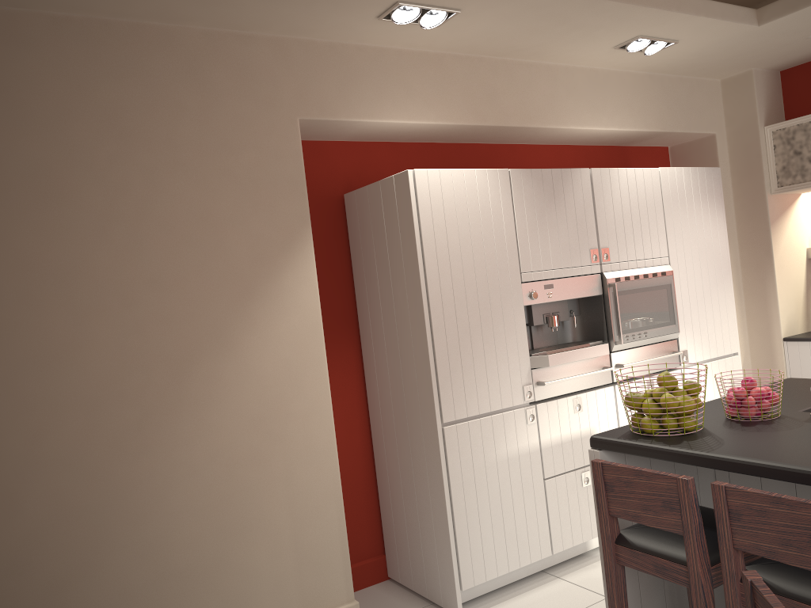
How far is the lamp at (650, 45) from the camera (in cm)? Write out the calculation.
Endpoints: (616, 46), (676, 41)
True size ~ 37.1 cm
Size in pixels = sqrt((676 - 616)**2 + (46 - 41)**2) = 60 px
Focal length ~ 700 px
Depth = focal length * true size / size in pixels = 700 * 37.1 / 60 = 432.8 cm
